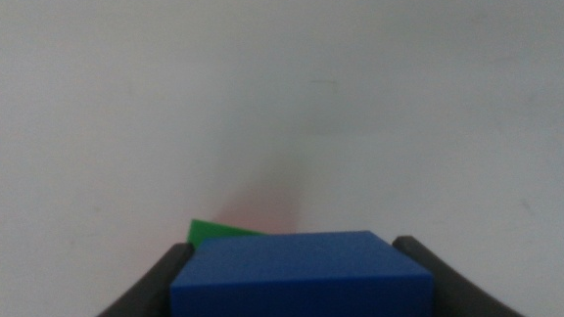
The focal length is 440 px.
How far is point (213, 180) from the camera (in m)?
0.248
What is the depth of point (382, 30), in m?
0.288
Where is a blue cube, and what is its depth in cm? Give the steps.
Location: (328, 284)
Edge pixels: (171, 284), (432, 284)
Apparent size = 432 - 171 = 261 px
Physical size: about 5.5 cm
Depth = focal length * physical size / apparent size = 440 * 5.5 / 261 = 9.3 cm
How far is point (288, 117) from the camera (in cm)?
26.7
